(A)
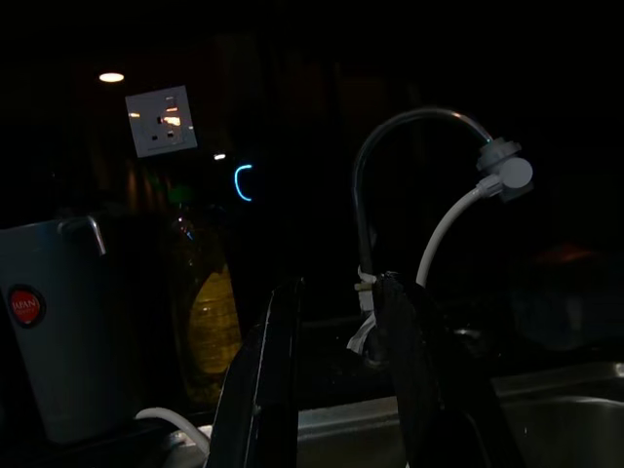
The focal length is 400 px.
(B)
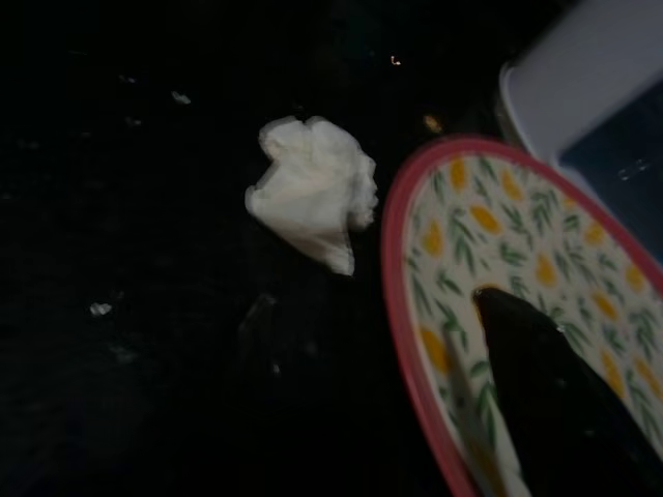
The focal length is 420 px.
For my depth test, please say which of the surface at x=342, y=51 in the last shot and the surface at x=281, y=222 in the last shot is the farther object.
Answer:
The surface at x=342, y=51 in the last shot.
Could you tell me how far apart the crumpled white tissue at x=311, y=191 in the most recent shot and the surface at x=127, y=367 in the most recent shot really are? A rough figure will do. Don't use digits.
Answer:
Eight centimetres.
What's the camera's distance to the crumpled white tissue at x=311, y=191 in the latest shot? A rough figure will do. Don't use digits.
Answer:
Fifteen centimetres.
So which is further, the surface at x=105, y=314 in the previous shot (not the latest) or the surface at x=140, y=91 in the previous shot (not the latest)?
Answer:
The surface at x=140, y=91 in the previous shot (not the latest).
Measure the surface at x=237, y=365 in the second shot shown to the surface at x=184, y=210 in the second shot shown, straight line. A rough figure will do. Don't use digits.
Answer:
Six centimetres.
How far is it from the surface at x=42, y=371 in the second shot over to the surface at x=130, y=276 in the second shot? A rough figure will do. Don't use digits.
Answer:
Three centimetres.
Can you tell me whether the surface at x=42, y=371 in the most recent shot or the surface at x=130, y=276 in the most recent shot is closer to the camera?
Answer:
The surface at x=42, y=371 in the most recent shot.
